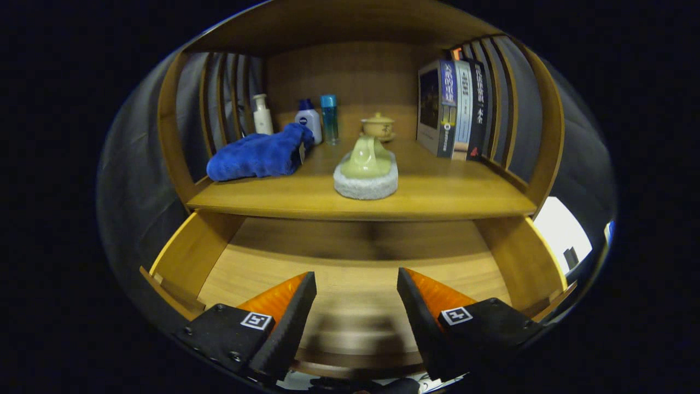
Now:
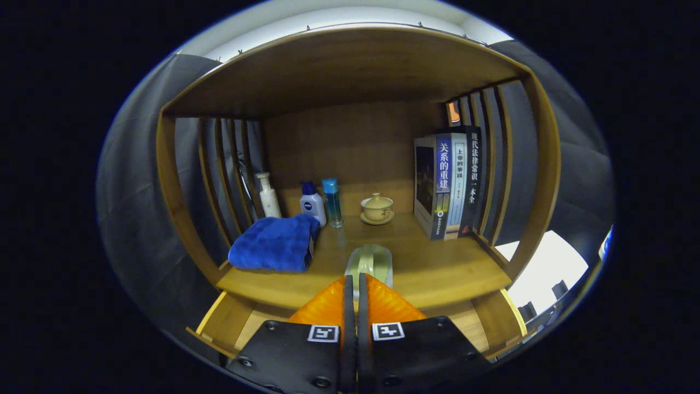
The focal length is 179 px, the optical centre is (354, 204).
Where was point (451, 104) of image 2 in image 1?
[455, 50]
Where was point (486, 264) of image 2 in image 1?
[503, 184]
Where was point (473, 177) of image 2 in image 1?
[480, 99]
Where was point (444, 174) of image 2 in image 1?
[450, 89]
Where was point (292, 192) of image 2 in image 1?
[289, 115]
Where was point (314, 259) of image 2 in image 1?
[303, 164]
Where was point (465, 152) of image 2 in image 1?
[469, 76]
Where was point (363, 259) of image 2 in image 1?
[362, 142]
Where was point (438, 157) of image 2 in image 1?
[443, 75]
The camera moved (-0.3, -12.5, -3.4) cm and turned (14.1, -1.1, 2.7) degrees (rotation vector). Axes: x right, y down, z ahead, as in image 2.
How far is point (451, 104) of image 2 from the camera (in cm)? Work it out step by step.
Match in image 1: (455, 50)
Lens distortion: too large to triangulate
Estimated depth ≈ 36.7 cm
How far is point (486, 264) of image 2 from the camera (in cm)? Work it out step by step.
Match in image 1: (503, 184)
Lens distortion: too large to triangulate
Estimated depth ≈ 25.2 cm
